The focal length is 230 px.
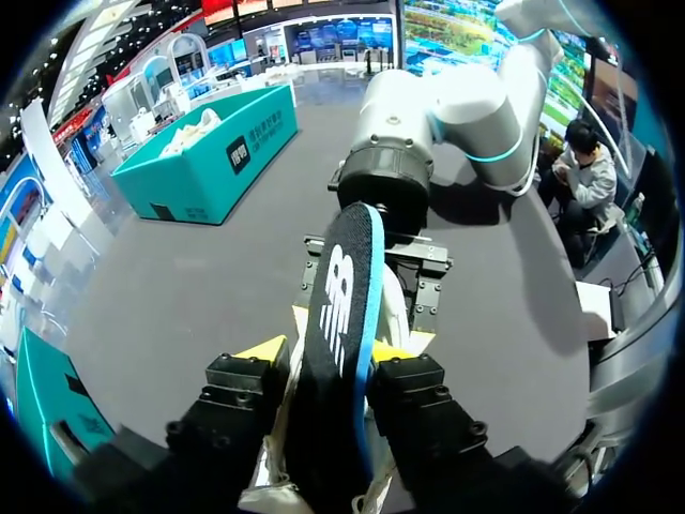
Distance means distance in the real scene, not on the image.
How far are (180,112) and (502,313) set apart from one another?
18.269 ft

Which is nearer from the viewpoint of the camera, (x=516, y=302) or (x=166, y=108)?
(x=516, y=302)

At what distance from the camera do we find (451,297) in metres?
0.23

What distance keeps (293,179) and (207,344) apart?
307mm

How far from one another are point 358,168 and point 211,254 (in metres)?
0.26

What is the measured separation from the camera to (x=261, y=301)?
0.25 meters

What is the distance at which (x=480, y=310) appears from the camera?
21.9 centimetres

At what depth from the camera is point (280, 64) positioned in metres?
4.28

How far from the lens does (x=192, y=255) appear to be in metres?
0.30

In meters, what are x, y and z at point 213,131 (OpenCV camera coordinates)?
(-0.180, -0.186, 0.265)

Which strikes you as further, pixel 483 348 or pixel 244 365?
pixel 483 348

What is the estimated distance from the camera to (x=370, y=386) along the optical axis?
8.6 centimetres

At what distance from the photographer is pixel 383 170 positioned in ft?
0.44

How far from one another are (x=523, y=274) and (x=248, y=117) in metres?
0.51

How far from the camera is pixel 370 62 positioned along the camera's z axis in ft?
13.29

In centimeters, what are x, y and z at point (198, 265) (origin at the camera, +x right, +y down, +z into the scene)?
(-20.0, 1.3, 29.1)

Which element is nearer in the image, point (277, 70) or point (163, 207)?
point (163, 207)
